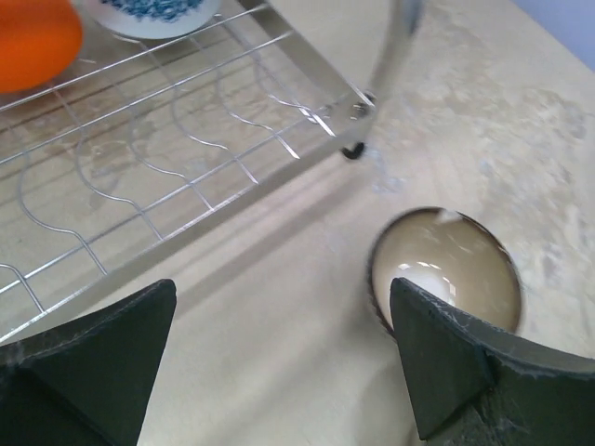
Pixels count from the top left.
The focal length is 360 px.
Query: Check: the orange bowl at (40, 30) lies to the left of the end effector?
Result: yes
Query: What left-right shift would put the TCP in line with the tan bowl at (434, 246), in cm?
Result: Something like 11.5 centimetres to the right.
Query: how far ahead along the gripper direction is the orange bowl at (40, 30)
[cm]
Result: 18.7 centimetres forward.
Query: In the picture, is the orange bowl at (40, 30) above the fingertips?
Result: Yes.
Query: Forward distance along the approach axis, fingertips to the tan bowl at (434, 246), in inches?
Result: About 3.9 inches along the axis.
